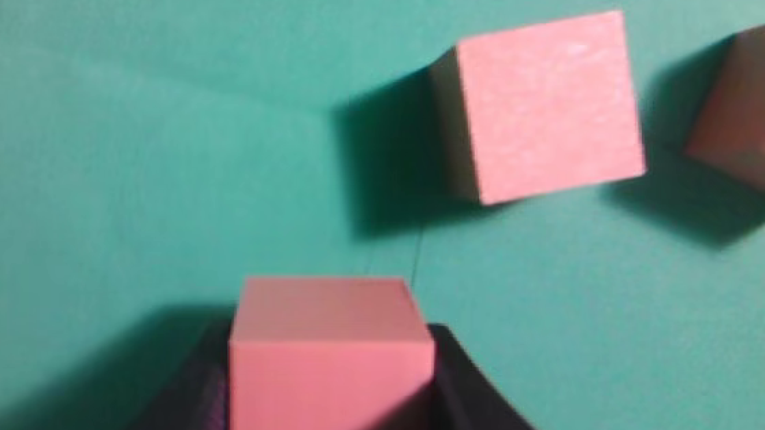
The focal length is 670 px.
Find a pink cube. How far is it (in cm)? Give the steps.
Location: (535, 99)
Opposite edges: (524, 28), (554, 189)
Size in the image = sqrt((554 - 524)^2 + (189 - 28)^2) = 164 px
Physical size ≈ 3.0 cm
Depth = focal length * physical size / size in the image = 670 * 3.0 / 164 = 12.3 cm
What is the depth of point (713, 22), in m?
0.154
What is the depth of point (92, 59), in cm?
15.4
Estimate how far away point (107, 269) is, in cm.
15.4
